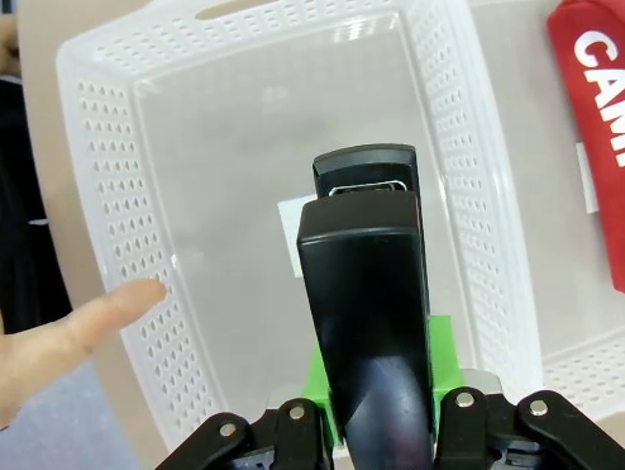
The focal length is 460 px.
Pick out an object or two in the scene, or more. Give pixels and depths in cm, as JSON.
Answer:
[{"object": "black stapler", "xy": [363, 328], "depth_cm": 10.5}]

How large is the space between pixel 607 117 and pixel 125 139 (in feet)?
1.012

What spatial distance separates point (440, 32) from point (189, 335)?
0.244m

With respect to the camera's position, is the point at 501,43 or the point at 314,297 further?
the point at 501,43

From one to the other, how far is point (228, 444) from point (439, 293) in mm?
226

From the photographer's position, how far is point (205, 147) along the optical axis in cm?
29.0

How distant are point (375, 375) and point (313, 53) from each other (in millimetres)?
225

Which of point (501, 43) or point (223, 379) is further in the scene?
point (223, 379)

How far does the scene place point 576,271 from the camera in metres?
0.290

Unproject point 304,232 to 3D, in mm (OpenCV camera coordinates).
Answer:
(-2, -1, 99)

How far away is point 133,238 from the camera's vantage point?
258 millimetres

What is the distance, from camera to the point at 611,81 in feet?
0.764

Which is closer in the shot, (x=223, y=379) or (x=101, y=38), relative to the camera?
(x=101, y=38)

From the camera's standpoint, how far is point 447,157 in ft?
0.890

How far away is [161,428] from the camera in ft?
0.791

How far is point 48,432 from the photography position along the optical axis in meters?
1.366

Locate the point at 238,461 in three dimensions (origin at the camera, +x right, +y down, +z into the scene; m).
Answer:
(-0.017, 0.052, 0.096)

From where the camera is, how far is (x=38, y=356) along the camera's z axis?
156 mm
